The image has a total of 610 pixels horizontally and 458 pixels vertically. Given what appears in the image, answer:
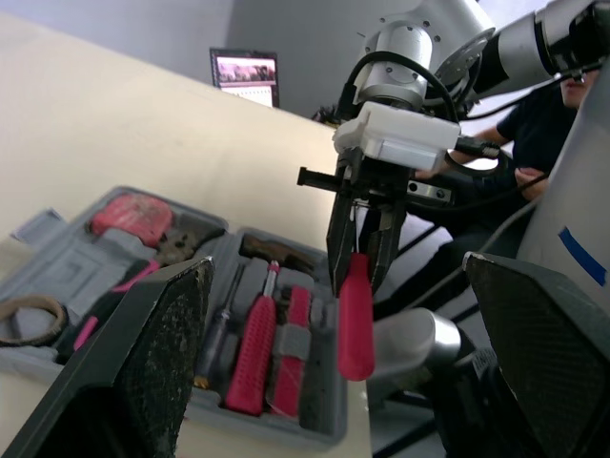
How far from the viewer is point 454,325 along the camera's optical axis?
455 millimetres

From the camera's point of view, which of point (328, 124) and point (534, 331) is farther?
point (328, 124)

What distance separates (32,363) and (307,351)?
167 millimetres

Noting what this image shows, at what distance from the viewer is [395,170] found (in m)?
0.245

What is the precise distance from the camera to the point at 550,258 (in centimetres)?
28.2

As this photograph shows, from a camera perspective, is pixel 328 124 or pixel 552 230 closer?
pixel 552 230

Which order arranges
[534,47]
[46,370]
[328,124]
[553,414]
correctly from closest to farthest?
[553,414], [46,370], [534,47], [328,124]

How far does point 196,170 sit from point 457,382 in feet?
1.276

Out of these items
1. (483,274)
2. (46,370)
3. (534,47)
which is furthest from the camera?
(534,47)

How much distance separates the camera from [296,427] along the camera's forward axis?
0.225m

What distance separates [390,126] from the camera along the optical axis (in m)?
0.187

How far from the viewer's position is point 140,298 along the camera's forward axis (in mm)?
70

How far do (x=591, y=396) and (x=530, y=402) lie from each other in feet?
0.058

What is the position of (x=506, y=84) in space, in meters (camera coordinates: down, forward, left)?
(-0.136, 0.351, -0.188)

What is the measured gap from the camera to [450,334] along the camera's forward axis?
43.9 centimetres

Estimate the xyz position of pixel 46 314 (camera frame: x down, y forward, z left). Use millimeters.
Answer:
(55, 239, 167)

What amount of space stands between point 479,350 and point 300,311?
0.211 m

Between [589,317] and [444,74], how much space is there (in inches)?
11.56

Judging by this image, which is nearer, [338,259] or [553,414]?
[553,414]

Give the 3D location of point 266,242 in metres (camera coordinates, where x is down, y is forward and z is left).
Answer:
(0.014, 0.365, 0.039)

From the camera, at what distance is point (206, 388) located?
23.4 centimetres

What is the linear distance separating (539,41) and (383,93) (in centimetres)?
16.5

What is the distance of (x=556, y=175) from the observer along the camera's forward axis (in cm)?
29.1
